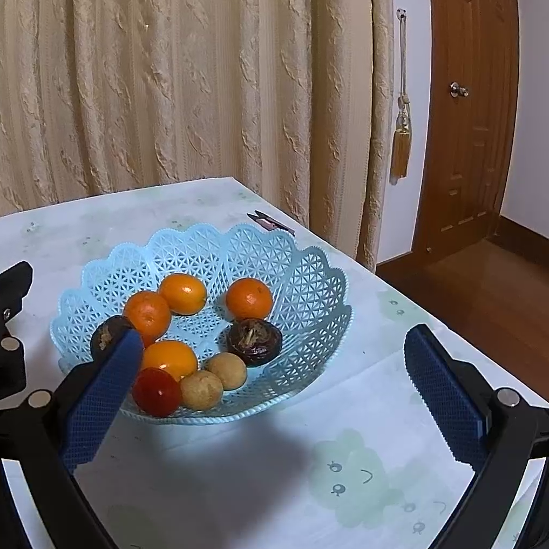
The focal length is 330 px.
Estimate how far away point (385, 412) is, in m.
0.187
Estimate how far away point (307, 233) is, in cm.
42.7
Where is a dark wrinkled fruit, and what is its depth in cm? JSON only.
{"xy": [254, 339], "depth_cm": 22.3}
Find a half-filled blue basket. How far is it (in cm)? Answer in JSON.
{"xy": [311, 312], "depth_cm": 25.0}
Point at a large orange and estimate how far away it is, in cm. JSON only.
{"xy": [182, 291], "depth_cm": 26.3}
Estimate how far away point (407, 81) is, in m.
1.115
